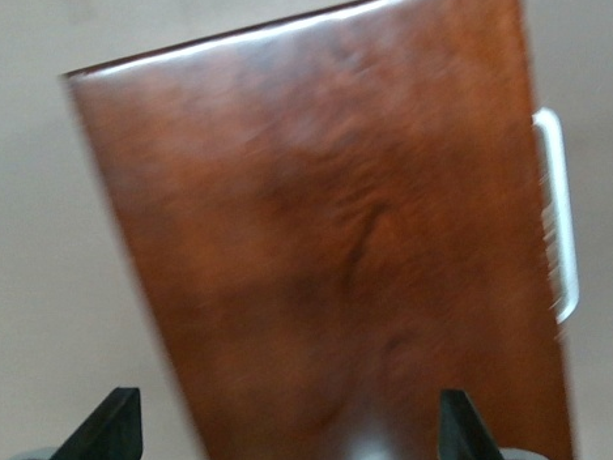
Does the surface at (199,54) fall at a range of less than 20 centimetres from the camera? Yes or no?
no
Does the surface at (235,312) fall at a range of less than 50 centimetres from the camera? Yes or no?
yes
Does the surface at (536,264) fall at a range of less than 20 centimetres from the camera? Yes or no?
no
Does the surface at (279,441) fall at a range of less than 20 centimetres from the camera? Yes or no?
no
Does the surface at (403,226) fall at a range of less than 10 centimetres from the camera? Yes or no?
no
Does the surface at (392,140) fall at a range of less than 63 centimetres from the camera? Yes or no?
yes
